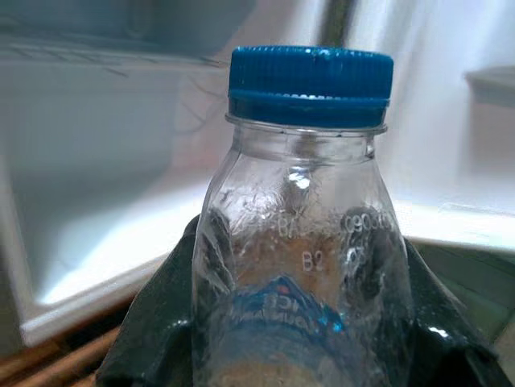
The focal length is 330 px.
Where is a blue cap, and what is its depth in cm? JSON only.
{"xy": [304, 86], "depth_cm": 6.1}
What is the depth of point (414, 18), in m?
0.368
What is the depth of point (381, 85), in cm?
6.5
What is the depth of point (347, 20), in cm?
37.2
